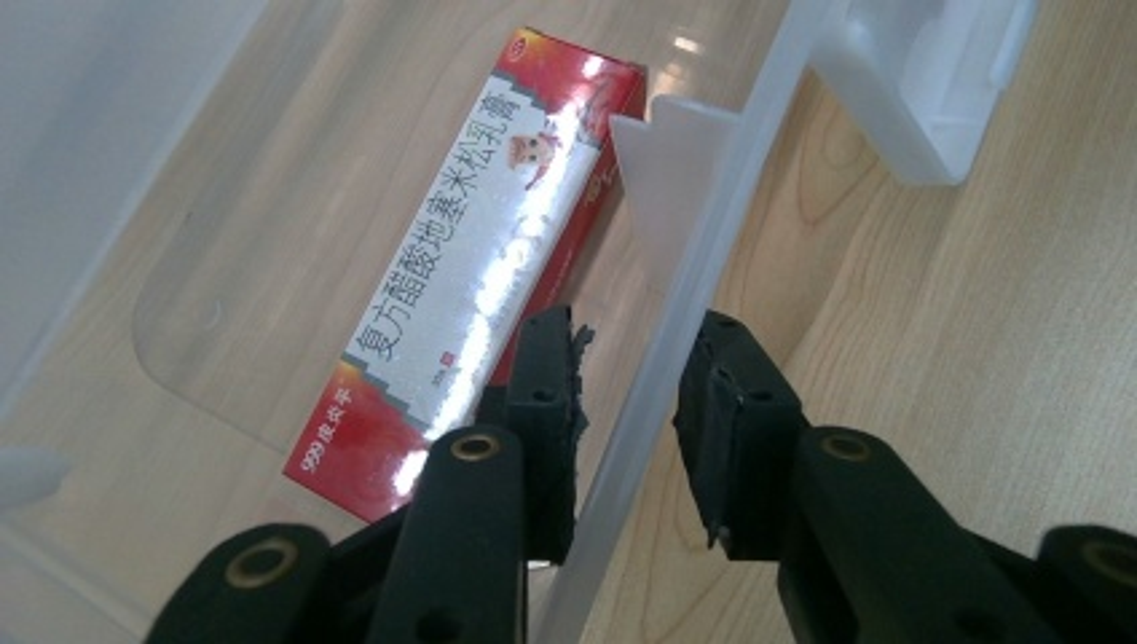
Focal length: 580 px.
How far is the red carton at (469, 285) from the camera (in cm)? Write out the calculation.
Real size ≈ 13.7 cm
Endpoints: (351, 512), (592, 53)
Size in pixels = √((592 - 351)² + (512 - 53)²) = 518 px
Depth = focal length · real size / size in pixels = 580 · 13.7 / 518 = 15.3 cm
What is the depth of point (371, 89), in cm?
20.4
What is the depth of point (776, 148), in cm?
17.9
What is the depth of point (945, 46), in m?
0.096
